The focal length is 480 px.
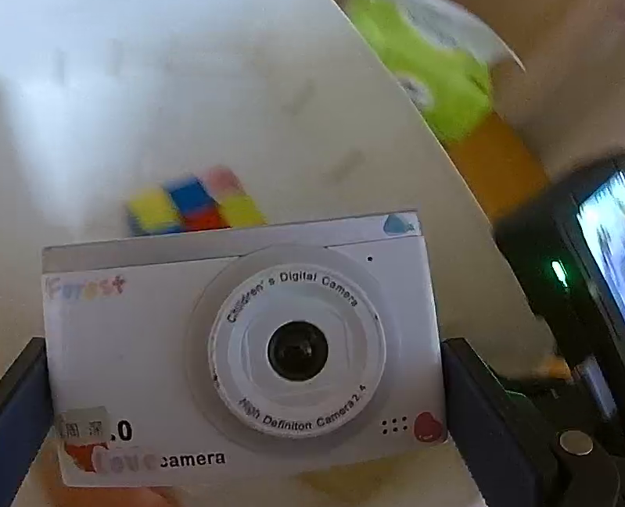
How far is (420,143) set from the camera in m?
0.26

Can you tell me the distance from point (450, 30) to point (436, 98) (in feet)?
0.18

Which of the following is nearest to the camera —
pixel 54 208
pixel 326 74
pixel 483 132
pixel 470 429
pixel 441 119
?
pixel 470 429

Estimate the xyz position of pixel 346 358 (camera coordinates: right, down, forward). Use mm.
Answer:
(7, 22, 98)

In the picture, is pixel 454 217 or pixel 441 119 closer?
pixel 454 217

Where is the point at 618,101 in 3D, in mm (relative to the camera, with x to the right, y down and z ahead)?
(294, -132, 370)

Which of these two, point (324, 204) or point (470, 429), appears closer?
point (470, 429)

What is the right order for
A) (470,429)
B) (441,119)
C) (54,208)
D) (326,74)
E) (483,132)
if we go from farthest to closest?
1. (483,132)
2. (441,119)
3. (326,74)
4. (54,208)
5. (470,429)

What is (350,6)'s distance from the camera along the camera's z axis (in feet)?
1.06

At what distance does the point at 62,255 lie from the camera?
95mm

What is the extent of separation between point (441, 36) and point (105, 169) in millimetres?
264

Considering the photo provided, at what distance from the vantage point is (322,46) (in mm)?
286

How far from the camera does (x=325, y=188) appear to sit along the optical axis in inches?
12.37

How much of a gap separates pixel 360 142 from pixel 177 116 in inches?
4.64

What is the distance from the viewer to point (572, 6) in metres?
0.34

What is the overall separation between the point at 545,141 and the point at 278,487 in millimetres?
406

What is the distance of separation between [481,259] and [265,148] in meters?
0.15

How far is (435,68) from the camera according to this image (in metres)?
0.33

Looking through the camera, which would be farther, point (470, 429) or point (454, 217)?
point (454, 217)

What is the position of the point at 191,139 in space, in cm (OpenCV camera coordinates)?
(-7.5, -7.1, 28.8)

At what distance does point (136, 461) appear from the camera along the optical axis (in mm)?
91

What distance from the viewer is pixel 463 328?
270mm
